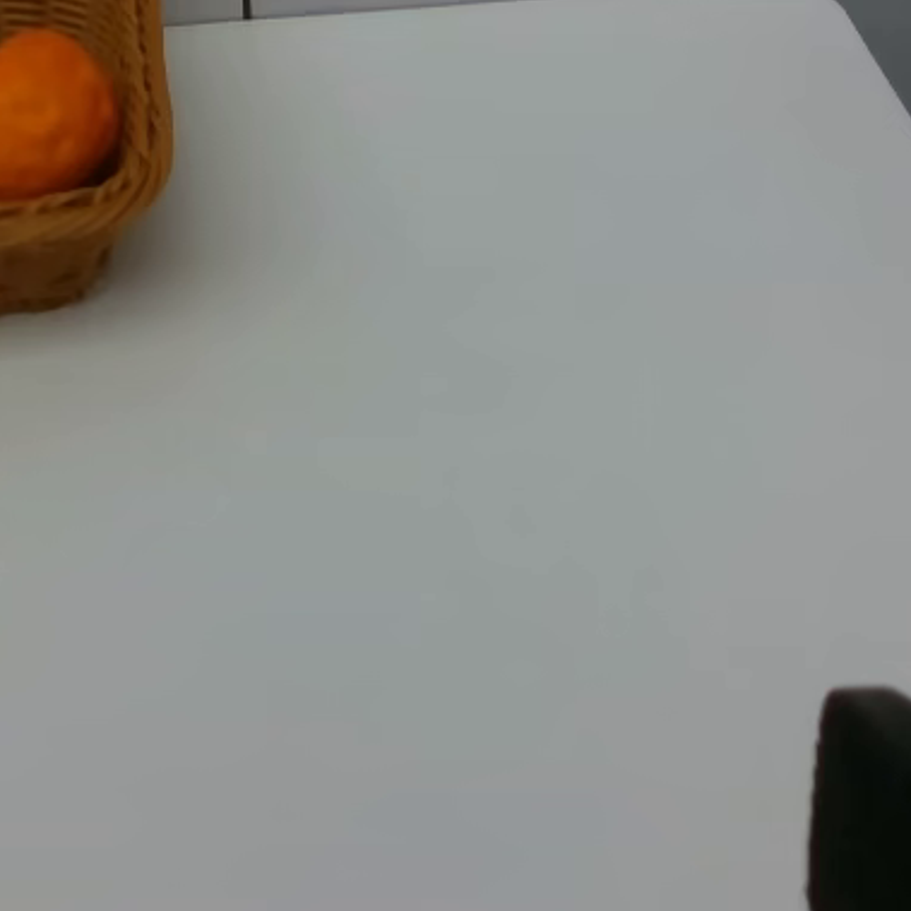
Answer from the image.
Distance from the jaw tips to the orange seen at 22,128 along the approach axis? Spell it out.
Answer:
Forty-one centimetres
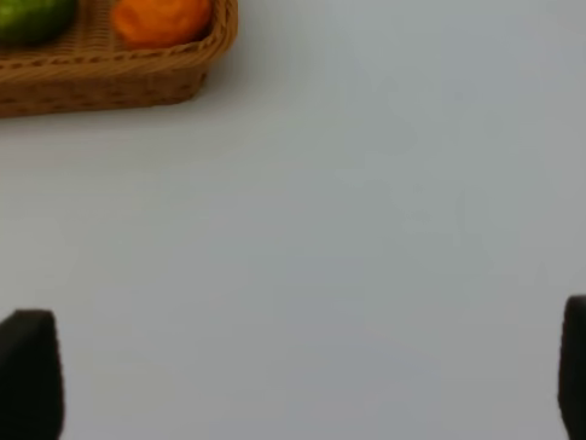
Distance from the jaw tips to the tan basket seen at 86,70 along the approach axis? Spell it out.
Answer:
Thirty-seven centimetres
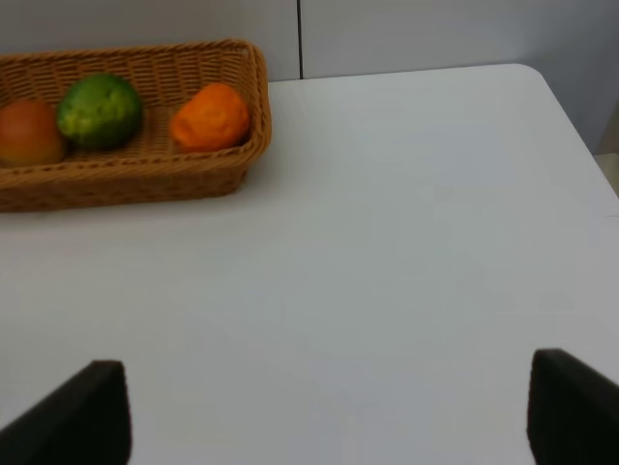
Distance from the jaw tips to the tan basket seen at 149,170 along the approach axis? Spell it out.
Answer:
Thirty-seven centimetres
